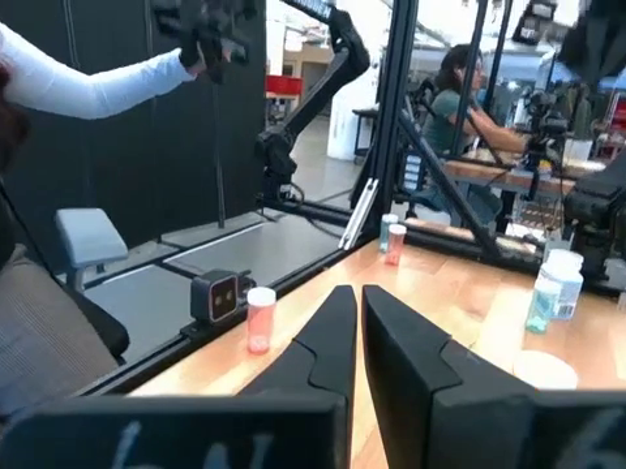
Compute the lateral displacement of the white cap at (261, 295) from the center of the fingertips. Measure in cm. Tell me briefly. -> About 7.4 centimetres to the left, I think.
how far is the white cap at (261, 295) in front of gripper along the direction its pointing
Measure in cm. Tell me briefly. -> Approx. 26.3 centimetres.
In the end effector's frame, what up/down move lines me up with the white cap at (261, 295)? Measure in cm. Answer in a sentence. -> The gripper should go 14.4 centimetres down.
